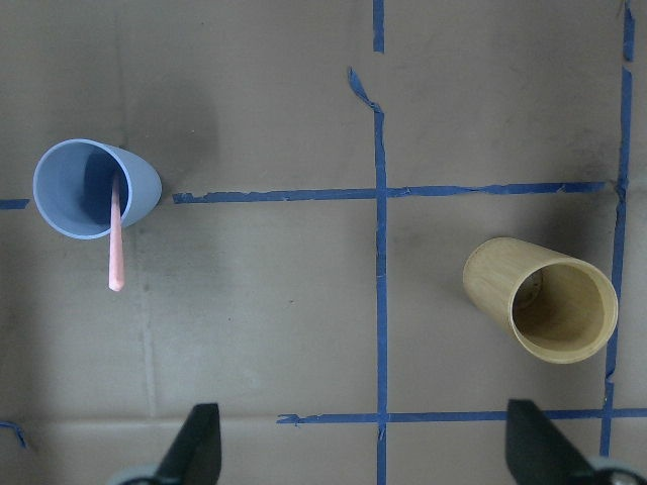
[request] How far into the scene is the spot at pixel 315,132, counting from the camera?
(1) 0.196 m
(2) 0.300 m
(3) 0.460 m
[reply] 3
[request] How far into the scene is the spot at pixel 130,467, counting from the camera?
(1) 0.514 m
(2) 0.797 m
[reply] 1
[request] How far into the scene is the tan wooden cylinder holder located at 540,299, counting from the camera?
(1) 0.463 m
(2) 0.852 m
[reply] 1
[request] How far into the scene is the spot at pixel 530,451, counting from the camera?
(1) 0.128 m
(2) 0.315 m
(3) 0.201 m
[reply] 1
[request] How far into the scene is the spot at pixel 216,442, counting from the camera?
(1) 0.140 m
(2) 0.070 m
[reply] 1
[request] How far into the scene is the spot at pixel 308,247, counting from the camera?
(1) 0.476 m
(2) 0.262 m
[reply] 1
